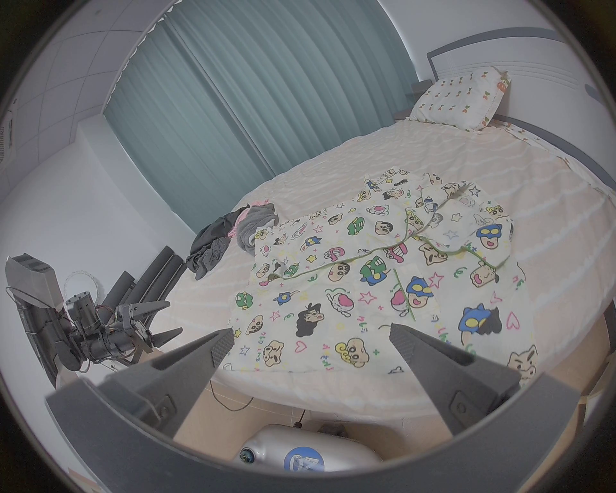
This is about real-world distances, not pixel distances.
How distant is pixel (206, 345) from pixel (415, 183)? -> 0.463 meters
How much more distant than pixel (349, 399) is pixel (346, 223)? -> 0.227 meters
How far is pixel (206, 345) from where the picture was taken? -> 0.064 meters
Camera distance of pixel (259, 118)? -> 1.308 meters
